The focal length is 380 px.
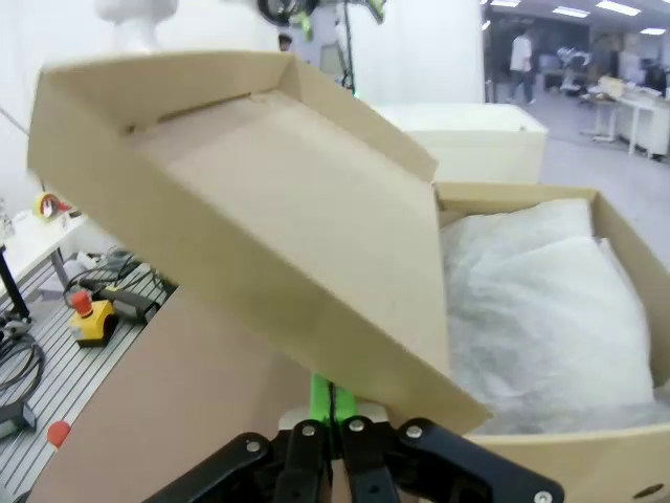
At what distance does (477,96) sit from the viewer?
7.907 ft

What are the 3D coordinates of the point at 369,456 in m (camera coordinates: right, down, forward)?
(0.009, 0.050, 0.087)

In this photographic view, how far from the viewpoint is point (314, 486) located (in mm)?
77

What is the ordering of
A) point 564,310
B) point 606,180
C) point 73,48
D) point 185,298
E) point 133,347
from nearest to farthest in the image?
point 564,310
point 133,347
point 185,298
point 73,48
point 606,180

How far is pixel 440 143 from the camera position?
564 mm

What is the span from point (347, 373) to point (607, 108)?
530.6 centimetres

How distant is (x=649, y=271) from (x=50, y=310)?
1.125 metres

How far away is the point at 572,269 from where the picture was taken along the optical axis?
281 millimetres

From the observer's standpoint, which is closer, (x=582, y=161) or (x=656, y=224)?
(x=656, y=224)

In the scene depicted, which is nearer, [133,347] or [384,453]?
[384,453]

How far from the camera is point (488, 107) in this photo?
741mm

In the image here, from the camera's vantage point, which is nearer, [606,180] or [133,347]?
[133,347]

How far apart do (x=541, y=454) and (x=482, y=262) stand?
214 mm

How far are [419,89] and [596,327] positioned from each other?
8.569 ft

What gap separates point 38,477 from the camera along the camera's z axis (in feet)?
1.203

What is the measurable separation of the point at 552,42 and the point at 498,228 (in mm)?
4613

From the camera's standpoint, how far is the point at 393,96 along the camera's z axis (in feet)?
8.339

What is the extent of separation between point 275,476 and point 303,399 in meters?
0.258

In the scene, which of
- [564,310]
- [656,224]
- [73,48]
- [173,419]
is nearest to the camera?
[564,310]

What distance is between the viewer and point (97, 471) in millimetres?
270

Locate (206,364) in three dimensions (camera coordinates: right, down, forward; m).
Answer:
(-0.137, 0.113, 0.388)

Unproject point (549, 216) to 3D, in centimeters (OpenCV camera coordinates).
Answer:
(22.5, -4.6, 34.9)

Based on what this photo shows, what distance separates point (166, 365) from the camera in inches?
15.37
